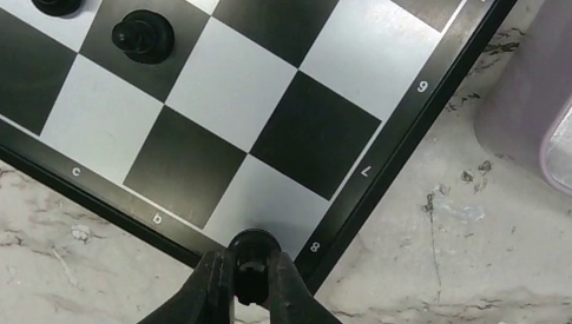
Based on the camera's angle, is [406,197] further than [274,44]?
Yes

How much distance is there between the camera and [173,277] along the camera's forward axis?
0.198 meters

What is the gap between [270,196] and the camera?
173 mm

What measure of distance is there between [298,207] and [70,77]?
86mm

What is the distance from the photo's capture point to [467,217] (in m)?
0.190

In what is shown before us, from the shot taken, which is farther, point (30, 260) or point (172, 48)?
point (30, 260)

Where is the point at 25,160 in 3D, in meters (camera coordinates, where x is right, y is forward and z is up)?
(-0.089, 0.172, 0.000)

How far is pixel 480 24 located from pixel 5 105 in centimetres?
15.4

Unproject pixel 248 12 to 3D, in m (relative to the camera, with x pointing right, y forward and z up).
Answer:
(-0.012, 0.160, 0.046)

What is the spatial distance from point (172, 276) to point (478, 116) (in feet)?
0.420

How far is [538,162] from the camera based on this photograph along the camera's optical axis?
134 mm

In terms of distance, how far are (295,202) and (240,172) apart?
0.83 inches

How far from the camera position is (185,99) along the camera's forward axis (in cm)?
16.6

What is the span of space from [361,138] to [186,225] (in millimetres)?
66

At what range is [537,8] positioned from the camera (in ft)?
0.571

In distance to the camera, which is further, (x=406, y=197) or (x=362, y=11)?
(x=406, y=197)

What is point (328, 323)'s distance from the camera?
0.292 ft

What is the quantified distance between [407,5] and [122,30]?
84 millimetres

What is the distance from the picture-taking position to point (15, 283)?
0.200 m

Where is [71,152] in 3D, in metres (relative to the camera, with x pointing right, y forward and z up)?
(-0.072, 0.171, 0.003)

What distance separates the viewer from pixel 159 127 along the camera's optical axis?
16.8cm

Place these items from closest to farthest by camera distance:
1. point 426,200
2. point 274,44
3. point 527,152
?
point 527,152
point 274,44
point 426,200

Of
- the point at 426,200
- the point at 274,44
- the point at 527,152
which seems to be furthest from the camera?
the point at 426,200
